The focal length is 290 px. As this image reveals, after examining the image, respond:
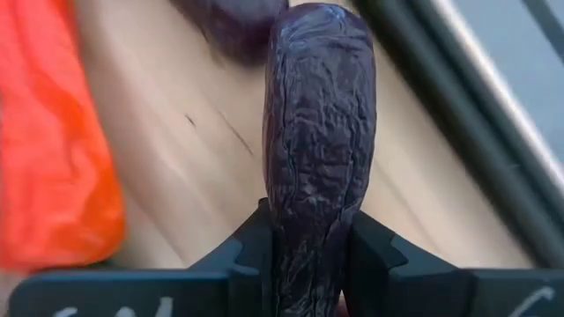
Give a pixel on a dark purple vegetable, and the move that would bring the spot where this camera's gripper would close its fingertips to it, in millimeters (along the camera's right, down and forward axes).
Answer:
(318,132), offset (-1, -25, -38)

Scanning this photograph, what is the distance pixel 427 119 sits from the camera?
141 mm

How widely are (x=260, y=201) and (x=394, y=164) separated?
0.224 feet

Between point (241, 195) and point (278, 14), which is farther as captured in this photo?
point (241, 195)

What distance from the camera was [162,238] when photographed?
129 millimetres

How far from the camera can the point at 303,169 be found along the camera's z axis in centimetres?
7.3

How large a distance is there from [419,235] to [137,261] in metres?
0.14

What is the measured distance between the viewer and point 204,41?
0.13 m

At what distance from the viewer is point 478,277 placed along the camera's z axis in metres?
0.04

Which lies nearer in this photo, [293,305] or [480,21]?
[293,305]

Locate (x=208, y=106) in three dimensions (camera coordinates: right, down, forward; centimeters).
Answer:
(-3.3, -2.5, 13.0)

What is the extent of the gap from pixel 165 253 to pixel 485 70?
0.17 metres

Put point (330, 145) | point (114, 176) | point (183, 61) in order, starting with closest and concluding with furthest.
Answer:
point (330, 145) → point (114, 176) → point (183, 61)

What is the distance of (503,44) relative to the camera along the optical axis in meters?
0.14

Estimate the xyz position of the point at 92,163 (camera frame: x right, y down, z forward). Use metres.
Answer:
(-0.067, 0.001, 0.102)

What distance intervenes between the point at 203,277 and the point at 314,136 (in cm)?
4.6

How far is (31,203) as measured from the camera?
0.09 metres

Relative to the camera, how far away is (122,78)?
0.13 m
